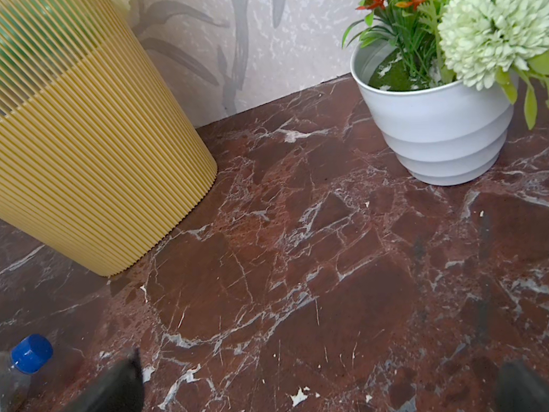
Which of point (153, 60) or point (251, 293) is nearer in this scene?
point (251, 293)

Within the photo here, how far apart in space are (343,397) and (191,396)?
13.1cm

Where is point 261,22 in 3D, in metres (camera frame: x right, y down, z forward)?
(-0.018, -0.246, 0.498)

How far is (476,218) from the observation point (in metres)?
0.280

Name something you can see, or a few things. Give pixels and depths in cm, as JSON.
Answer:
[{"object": "yellow ribbed bin", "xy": [40, 115], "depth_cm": 34.4}]

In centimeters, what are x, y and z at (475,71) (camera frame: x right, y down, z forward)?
(11.5, -7.2, 18.7)

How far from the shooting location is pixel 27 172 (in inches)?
14.54

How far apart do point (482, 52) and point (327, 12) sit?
13.61 inches

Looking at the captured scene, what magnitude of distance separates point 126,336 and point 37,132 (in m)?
0.203

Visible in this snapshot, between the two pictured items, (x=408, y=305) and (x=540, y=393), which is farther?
(x=408, y=305)

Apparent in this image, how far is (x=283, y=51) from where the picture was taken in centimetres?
52.3

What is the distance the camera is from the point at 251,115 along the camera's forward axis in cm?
55.0

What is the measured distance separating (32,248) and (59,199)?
26.7 centimetres

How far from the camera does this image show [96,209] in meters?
0.419

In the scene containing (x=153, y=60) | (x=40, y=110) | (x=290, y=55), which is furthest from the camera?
(x=153, y=60)

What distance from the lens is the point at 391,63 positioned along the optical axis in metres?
0.312

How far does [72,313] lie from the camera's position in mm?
460

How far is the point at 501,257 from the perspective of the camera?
25.4cm
